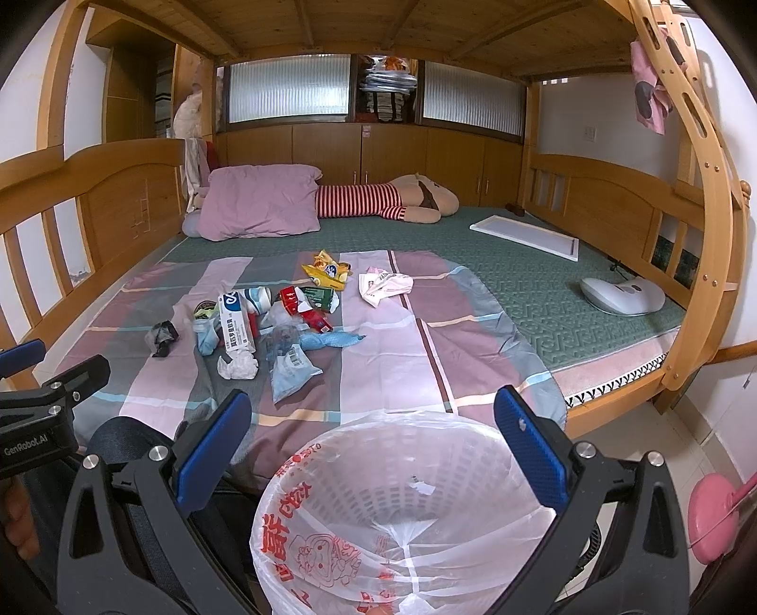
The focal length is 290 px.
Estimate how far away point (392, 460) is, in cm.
32.9
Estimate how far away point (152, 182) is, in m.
0.78
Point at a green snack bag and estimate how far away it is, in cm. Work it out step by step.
Location: (324, 300)
Opposite edges: (301, 290), (338, 304)
Span in the image = sqrt((338 - 301)^2 + (304 - 290)^2) = 40 px
True span ≈ 8.3 cm
Distance from the camera = focal length * true span / span in the image = 290 * 8.3 / 40 = 60.2 cm
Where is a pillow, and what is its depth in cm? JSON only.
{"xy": [272, 199], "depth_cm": 106.6}
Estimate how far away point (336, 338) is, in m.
0.48
